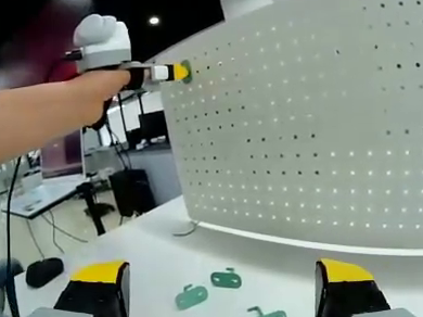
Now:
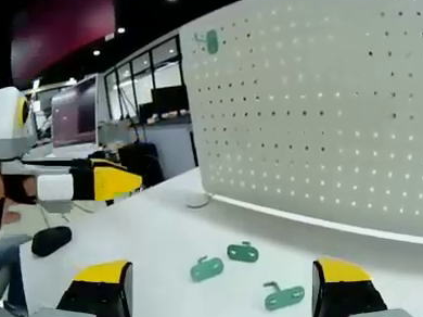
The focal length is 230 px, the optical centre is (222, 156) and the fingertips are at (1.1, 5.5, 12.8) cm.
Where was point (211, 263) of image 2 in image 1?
[196, 290]
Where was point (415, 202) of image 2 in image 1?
[411, 216]
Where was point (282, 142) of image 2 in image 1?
[265, 167]
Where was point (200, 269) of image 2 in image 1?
[184, 297]
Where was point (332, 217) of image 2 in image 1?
[320, 238]
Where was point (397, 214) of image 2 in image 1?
[392, 230]
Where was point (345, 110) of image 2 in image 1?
[334, 130]
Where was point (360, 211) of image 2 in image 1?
[351, 230]
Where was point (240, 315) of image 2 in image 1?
out of view
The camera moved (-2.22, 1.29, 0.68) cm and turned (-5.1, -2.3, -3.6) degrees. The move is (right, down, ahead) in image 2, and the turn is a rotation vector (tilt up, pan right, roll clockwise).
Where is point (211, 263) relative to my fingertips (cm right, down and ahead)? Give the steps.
Same point in image 1: (196, 290)
Lens distortion: too large to triangulate
Depth by eye ≈ 26.6 cm
Right of the camera ≈ -1.3 cm
Down from the camera ≈ 13.4 cm
From the fingertips = (right, down, depth) − fingertips = (-1.3, 13.4, 26.6) − (1.1, 5.5, 12.8) = (-2.4, 7.9, 13.8) cm
If I closed now, would that point be between the fingertips? no
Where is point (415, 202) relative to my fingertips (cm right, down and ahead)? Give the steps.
Same point in image 1: (411, 216)
Lens distortion: too large to triangulate
Depth by eye ≈ 22.2 cm
Right of the camera ≈ 26.1 cm
Down from the camera ≈ 6.2 cm
From the fingertips = (right, down, depth) − fingertips = (26.1, 6.2, 22.2) − (1.1, 5.5, 12.8) = (25.0, 0.7, 9.4) cm
If I closed now, would that point be between the fingertips? no
